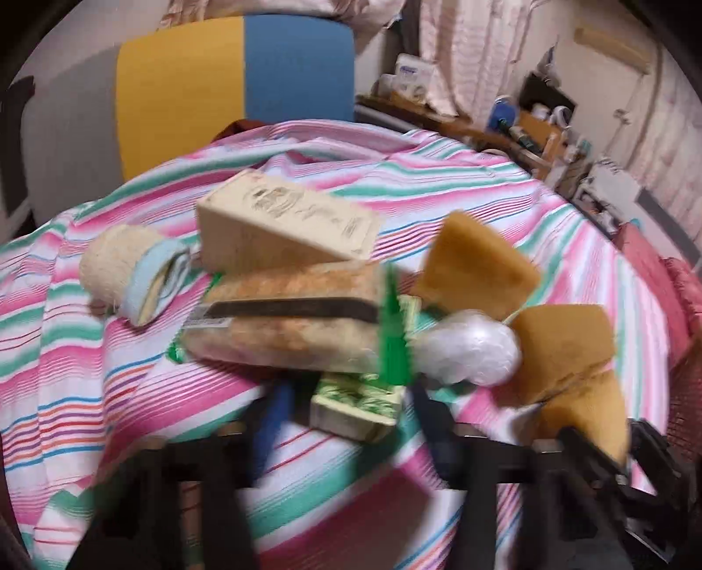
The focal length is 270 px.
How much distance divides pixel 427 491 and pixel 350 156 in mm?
387

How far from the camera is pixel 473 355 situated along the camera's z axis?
0.118 meters

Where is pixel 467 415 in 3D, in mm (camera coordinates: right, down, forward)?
(63, 58, 124)

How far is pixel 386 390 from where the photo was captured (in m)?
0.098

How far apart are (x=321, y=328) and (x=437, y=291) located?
88 mm

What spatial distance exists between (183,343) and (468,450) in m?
0.129

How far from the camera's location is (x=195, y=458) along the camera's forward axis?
61 mm

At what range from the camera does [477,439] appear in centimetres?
7.0

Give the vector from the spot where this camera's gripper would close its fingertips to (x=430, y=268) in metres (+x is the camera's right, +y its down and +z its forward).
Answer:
(0.046, -0.056, 0.015)

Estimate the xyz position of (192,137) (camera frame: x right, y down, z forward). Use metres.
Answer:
(-0.423, -0.459, 0.530)

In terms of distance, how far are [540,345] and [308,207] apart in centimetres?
14.4

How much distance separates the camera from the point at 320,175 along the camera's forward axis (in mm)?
272

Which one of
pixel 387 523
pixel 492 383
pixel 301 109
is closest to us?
pixel 387 523

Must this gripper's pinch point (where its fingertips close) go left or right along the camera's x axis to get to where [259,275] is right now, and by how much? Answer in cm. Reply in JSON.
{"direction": "left", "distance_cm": 4.4}

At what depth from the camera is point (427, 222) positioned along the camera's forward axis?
0.245 meters

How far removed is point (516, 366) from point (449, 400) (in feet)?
0.143

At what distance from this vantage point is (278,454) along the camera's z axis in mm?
100

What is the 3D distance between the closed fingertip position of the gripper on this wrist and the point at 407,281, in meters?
0.087

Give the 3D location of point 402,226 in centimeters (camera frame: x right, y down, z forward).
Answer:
(4.9, -7.3, 23.2)

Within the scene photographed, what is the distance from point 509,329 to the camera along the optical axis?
130mm

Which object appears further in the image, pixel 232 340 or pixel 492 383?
pixel 492 383

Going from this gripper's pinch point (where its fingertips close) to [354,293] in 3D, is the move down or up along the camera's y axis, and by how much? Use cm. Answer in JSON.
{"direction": "up", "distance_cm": 4.0}

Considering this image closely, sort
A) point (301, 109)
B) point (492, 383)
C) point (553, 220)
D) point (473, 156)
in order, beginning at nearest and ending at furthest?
1. point (492, 383)
2. point (553, 220)
3. point (473, 156)
4. point (301, 109)

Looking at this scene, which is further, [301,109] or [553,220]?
[301,109]

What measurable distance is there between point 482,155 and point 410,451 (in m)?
0.658

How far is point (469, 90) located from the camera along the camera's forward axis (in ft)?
3.062

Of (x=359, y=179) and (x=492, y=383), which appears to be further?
(x=359, y=179)
